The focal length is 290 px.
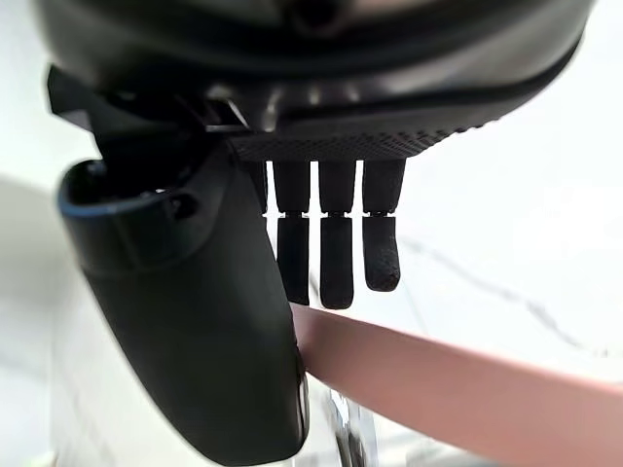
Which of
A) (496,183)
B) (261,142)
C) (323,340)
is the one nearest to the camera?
(261,142)

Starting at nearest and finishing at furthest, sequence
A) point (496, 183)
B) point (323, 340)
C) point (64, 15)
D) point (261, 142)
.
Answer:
point (64, 15), point (261, 142), point (323, 340), point (496, 183)

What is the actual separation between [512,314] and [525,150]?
0.258 m

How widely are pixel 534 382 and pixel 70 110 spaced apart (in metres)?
0.099

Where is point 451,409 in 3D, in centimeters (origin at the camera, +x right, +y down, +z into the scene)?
(3.1, 3.9, 6.8)

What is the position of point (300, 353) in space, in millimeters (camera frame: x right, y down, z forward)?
(-5, 35, 89)

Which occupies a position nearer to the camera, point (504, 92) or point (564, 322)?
point (504, 92)

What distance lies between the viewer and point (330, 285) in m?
0.136

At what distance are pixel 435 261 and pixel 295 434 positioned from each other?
1.460 feet

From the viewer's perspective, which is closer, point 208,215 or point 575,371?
point 208,215

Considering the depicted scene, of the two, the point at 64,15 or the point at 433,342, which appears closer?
the point at 64,15

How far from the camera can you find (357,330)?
0.277ft

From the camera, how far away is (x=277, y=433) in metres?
0.077

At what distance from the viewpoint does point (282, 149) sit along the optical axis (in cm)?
7.7

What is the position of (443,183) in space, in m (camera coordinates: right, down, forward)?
(0.218, -0.096, 0.505)

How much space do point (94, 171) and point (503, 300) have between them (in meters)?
0.496

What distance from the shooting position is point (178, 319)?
0.180 ft

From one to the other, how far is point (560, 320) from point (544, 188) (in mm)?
192

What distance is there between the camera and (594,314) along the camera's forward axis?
0.377m

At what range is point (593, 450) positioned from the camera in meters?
0.054

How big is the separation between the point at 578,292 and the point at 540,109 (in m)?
0.291

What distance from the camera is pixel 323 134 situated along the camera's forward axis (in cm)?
6.5

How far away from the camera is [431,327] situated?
1.498 feet
